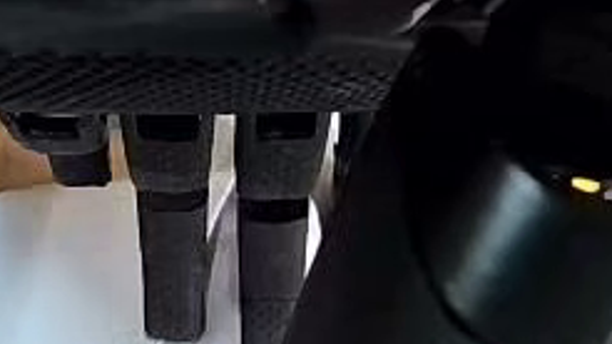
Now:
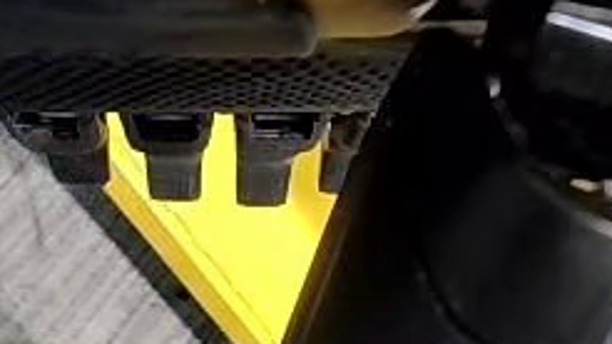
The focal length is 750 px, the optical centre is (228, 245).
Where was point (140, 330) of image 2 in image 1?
hidden
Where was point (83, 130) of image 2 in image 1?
on the gripper
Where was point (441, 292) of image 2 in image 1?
on the gripper
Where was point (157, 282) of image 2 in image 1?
out of view
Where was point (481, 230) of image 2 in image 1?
on the gripper
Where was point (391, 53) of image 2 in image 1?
on the gripper
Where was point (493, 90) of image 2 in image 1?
on the gripper
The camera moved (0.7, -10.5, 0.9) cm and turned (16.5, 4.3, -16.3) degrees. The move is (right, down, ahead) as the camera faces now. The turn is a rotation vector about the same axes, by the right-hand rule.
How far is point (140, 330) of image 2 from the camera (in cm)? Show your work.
Same point in image 1: hidden, so can't triangulate
Depth by eye: about 71.5 cm
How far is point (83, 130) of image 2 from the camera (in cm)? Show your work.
Same point in image 1: it moves with the camera, so can't triangulate
Depth by eye: about 14.2 cm
